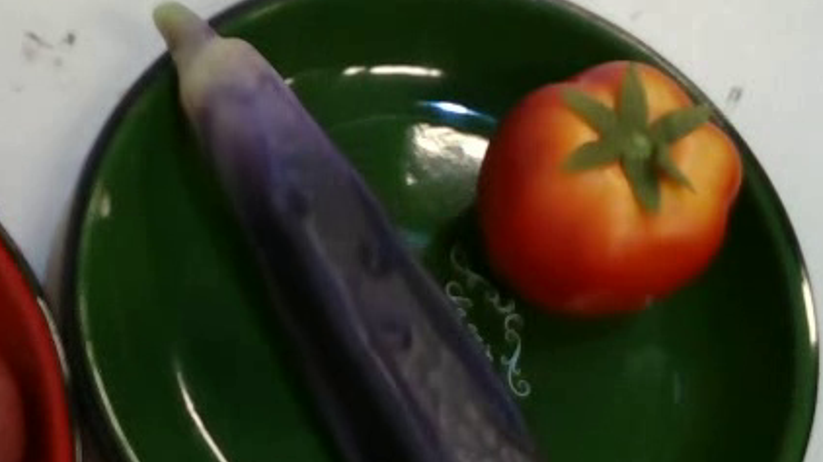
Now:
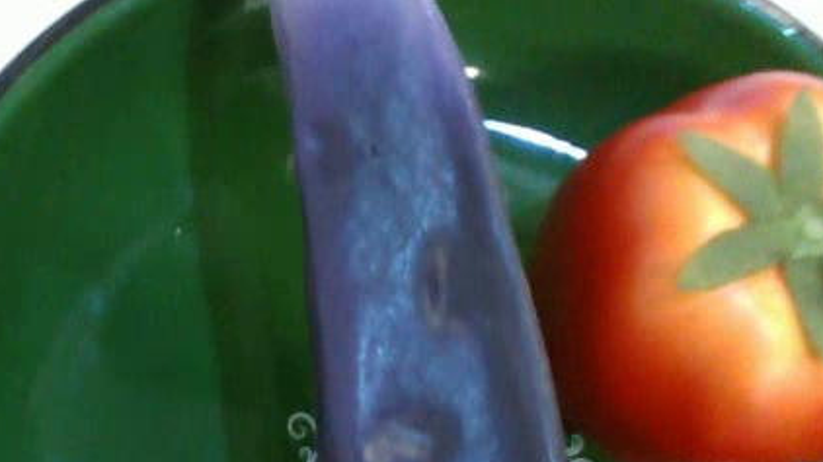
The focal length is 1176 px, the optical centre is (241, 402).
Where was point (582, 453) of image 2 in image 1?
[514, 310]
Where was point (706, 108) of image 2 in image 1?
[579, 80]
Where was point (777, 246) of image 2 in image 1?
[619, 150]
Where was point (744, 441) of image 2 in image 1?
[605, 268]
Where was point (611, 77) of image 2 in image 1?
[528, 78]
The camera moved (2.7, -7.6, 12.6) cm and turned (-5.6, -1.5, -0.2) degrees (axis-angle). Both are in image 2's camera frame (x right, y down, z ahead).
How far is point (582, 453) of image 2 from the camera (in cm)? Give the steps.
In image 1: (514, 310)
Lens distortion: small
Corrected for the turn = (514, 310) rotated by (5.6, 1.5, 0.2) degrees = (551, 193)
Shift in y = 193 - 453 = -260 px
Pixels from centre = 193 - 402 = -209 px
Depth = (focal length * move down - pixels from centre * move ahead) / shift = (1176 * (-7.6) - (-209) * 12.6) / (-260) = (-8937.6 - (-2633.4)) / (-260) = -6304.2 / (-260) = 24.2 cm
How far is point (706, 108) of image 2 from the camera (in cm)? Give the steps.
In image 1: (579, 80)
Lens distortion: small
Corrected for the turn = (579, 80) rotated by (5.6, 1.5, 0.2) degrees = (626, -49)
Shift in y = -49 - 108 = -157 px
Pixels from centre = -49 - 402 = -451 px
Depth = (focal length * move down - pixels from centre * move ahead) / shift = (1176 * (-7.6) - (-451) * 12.6) / (-157) = (-8937.6 - (-5682.6)) / (-157) = -3255 / (-157) = 20.7 cm
